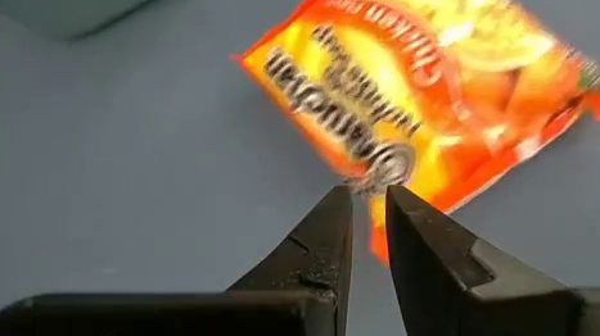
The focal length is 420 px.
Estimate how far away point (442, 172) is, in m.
0.16
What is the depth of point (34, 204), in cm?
24.9
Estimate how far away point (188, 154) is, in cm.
22.7
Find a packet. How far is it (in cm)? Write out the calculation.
Location: (420, 76)
Edges: (318, 149), (521, 7)
Apparent size = sqrt((521 - 318)^2 + (149 - 7)^2) = 248 px
Physical size: about 10.2 cm
Depth = focal length * physical size / apparent size = 420 * 10.2 / 248 = 17.3 cm
